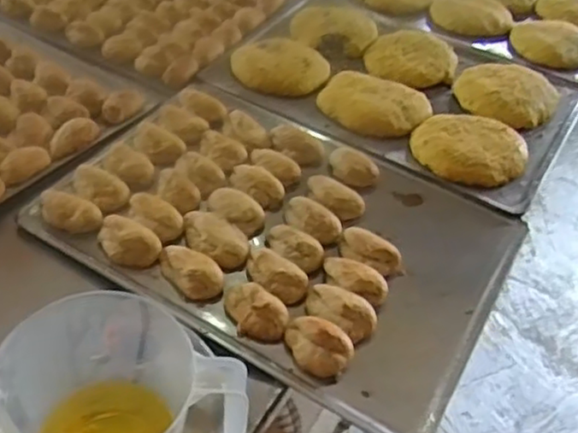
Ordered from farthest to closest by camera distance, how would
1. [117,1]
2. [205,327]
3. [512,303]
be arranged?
1. [512,303]
2. [117,1]
3. [205,327]

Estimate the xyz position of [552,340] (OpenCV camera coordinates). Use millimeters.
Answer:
(680, 320, 1817)

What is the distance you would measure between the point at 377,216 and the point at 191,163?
22.0 centimetres

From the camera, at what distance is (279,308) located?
2.007 ft

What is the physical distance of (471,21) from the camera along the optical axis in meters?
1.091

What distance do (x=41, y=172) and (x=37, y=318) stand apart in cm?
31.4

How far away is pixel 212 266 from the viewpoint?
64.4cm

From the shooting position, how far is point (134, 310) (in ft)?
1.548

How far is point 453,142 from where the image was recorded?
0.820 meters

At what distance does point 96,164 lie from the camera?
29.03 inches

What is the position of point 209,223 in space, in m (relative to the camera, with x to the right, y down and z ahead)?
(-0.083, 0.007, 0.682)

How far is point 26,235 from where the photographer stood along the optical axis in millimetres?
672

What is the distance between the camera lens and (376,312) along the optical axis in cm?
64.7

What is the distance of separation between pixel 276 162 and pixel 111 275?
23.1 centimetres

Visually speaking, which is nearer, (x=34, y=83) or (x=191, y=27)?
(x=34, y=83)

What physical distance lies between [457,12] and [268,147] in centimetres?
49.2

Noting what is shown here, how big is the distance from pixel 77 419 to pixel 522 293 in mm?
1640

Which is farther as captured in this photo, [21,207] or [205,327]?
[21,207]

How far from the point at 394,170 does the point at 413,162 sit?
0.032 m

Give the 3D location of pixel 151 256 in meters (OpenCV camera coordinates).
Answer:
(-0.136, 0.040, 0.651)

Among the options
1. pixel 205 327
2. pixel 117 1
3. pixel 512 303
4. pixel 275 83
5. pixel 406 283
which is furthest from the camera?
pixel 512 303

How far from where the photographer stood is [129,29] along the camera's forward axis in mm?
952
